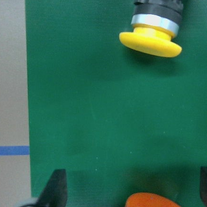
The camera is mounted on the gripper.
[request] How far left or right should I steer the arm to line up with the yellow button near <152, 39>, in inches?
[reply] Right: 0.4 in
